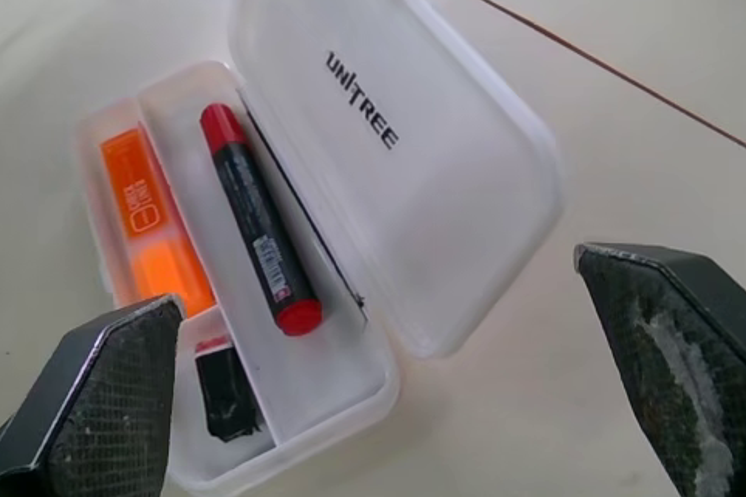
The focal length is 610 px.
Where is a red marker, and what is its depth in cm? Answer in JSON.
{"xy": [290, 294], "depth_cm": 22.5}
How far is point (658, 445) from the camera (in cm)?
8.0
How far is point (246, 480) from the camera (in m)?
0.20
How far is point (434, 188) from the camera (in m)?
0.18
